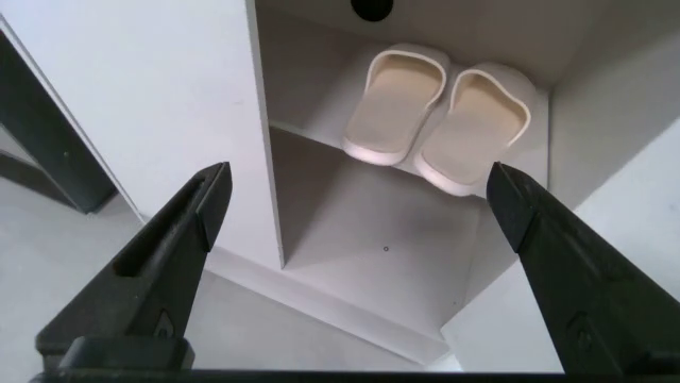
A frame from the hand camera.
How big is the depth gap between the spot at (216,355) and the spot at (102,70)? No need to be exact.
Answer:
305 millimeters
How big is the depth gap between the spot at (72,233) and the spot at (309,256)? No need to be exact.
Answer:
163 millimeters
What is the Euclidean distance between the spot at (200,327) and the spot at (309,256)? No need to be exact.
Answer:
250 millimeters
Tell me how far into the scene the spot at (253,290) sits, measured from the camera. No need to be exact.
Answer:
636 millimeters
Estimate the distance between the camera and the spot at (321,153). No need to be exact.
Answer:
673 millimeters
